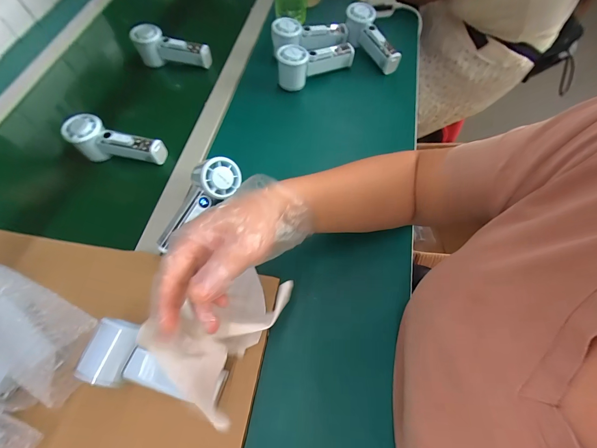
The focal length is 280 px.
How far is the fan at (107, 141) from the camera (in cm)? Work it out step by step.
Endpoints: (62, 125), (163, 163)
Actual size ≈ 18.0 cm
Apparent size = √((163 − 62)² + (163 − 125)²) = 108 px
Depth = focal length × actual size ÷ apparent size = 280 × 18.0 ÷ 108 = 46.7 cm
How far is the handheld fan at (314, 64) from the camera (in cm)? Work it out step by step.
Endpoints: (276, 58), (354, 56)
Actual size ≈ 14.9 cm
Apparent size = √((354 − 276)² + (58 − 56)²) = 78 px
Depth = focal length × actual size ÷ apparent size = 280 × 14.9 ÷ 78 = 53.5 cm
